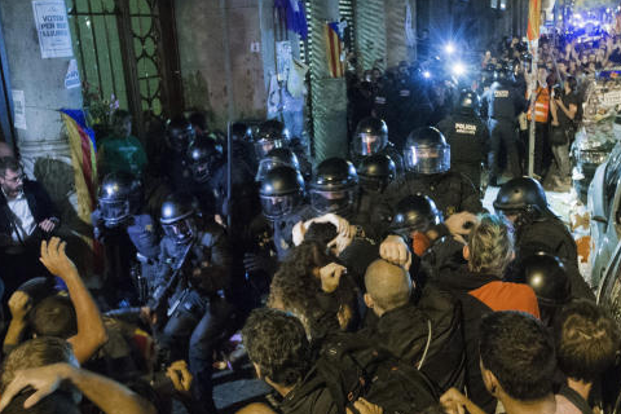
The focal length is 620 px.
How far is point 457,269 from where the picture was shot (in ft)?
12.6

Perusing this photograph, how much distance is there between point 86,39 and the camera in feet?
29.4

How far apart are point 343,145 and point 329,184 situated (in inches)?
341

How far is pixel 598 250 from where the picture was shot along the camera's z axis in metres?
5.74

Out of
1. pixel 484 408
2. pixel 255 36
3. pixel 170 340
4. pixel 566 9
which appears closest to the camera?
pixel 484 408

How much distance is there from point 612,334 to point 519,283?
0.82 m

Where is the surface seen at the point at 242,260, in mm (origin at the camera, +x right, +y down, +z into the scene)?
(-660, 516, 5895)

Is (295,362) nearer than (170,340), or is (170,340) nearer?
(295,362)

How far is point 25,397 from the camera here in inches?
81.8

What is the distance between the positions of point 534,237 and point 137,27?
7738 mm

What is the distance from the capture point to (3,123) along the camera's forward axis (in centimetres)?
740

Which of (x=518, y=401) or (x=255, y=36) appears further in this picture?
(x=255, y=36)

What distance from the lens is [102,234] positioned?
21.2ft

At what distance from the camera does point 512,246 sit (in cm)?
386

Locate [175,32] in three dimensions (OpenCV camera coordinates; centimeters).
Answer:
(-236, -297, 1081)

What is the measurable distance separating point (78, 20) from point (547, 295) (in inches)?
296

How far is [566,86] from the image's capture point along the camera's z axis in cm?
1390

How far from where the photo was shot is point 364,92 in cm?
1439

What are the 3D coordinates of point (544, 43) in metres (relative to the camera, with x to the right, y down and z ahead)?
(4.93, -3.49, 15.18)

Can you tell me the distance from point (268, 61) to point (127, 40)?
245 cm

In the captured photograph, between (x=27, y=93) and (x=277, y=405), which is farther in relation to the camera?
(x=27, y=93)

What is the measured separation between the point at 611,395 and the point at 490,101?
8990mm

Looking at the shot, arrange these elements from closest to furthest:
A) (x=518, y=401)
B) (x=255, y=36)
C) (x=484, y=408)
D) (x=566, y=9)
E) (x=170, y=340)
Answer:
1. (x=518, y=401)
2. (x=484, y=408)
3. (x=170, y=340)
4. (x=255, y=36)
5. (x=566, y=9)
